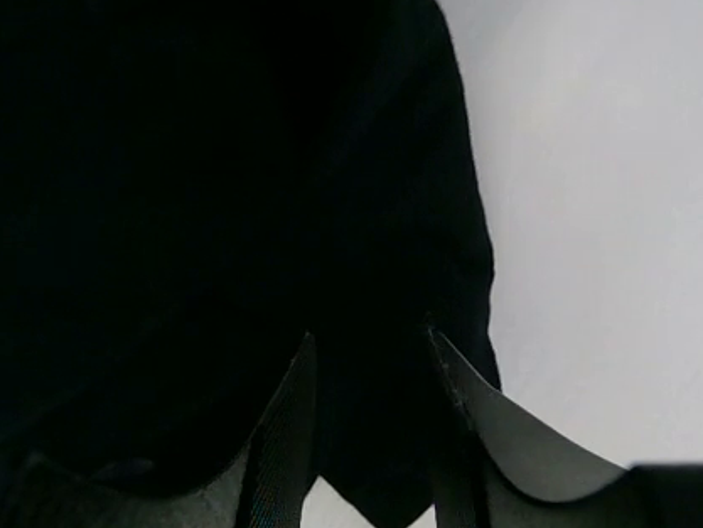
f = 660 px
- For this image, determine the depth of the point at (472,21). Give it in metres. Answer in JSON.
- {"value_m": 0.22}
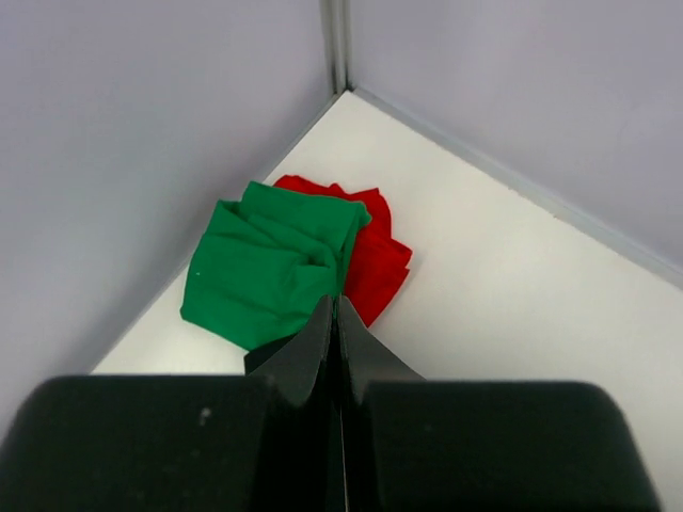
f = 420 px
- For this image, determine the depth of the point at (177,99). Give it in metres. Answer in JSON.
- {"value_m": 0.44}
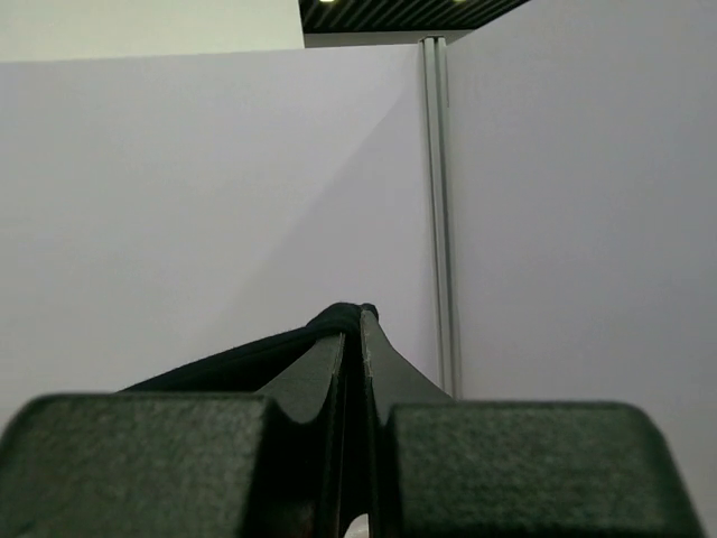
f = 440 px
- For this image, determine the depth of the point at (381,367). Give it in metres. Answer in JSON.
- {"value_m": 0.10}
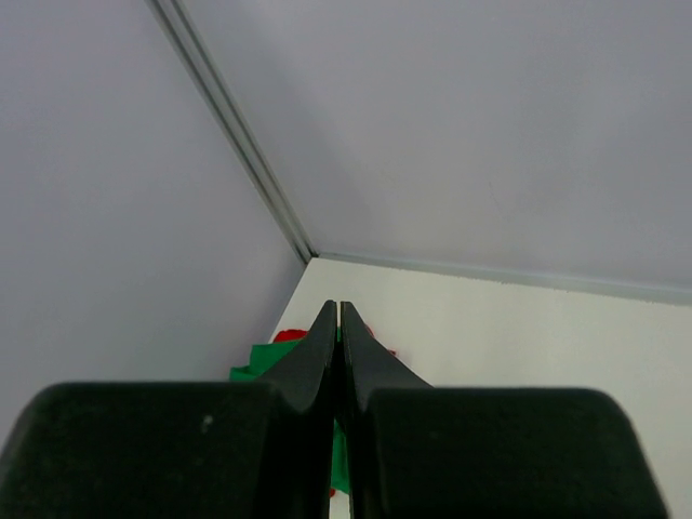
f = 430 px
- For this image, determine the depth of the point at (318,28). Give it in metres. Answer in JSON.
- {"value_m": 0.49}
